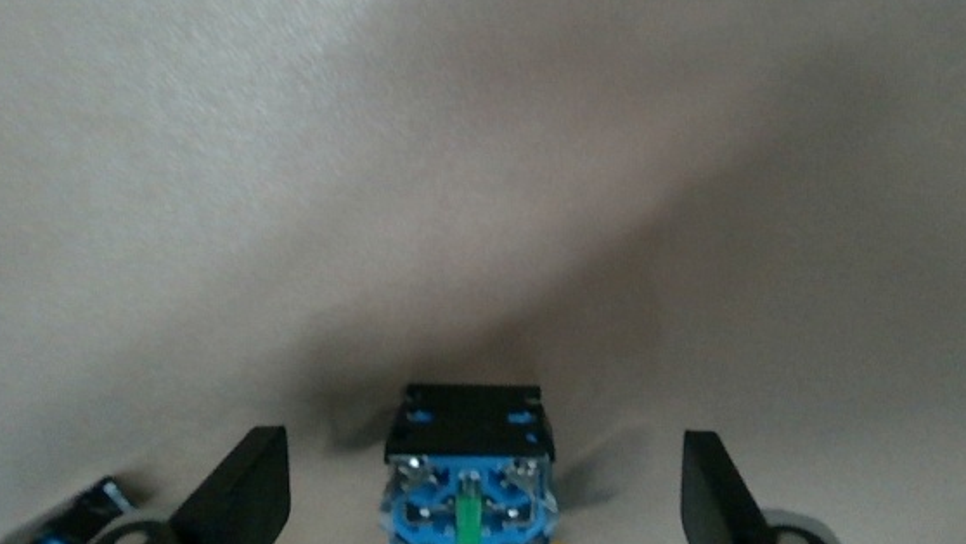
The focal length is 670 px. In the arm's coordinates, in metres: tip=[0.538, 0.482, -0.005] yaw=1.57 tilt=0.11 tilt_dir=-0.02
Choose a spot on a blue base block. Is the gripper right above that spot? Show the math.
Blue base block: pixel (471, 499)
Going straight down, the gripper lands at: (491, 444)
Gap right in the picture ~ -0.002 m
Gap up in the picture ~ 0.004 m
Picture right, in the arm's axes = (cos(yaw), sin(yaw)) = (cos(1.57), sin(1.57)) = (0.001, 1.000)
Picture up, in the arm's axes = (-sin(yaw), cos(yaw)) = (-1.000, 0.001)
Move = gap right * picture right + gap up * picture up = -0.002 * (0.001, 1.000) + 0.004 * (-1.000, 0.001) = (-0.004, -0.002) m
Goal = tip + move = (0.538, 0.482) + (-0.004, -0.002) = (0.534, 0.480) m
Length of the move = sqrt((-0.004)**2 + (-0.002)**2) = 0.004 m
Lined up (within 0.02 m)? 0.004 < 0.02, so yes
